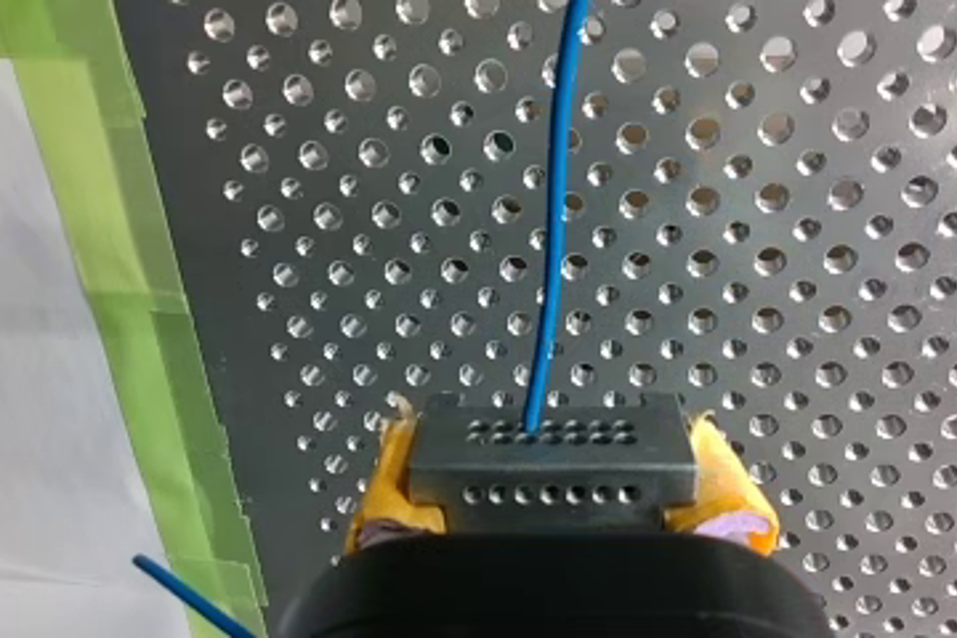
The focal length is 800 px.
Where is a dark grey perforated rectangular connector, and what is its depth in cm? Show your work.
Pixel: (591, 474)
Endpoints: (410, 462), (692, 462)
Span in the image = 692 - 410 = 282 px
Physical span: about 4.0 cm
Depth = focal length * physical span / span in the image = 800 * 4.0 / 282 = 11.3 cm
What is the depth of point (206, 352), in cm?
29.5
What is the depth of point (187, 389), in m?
0.305
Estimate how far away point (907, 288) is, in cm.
24.3
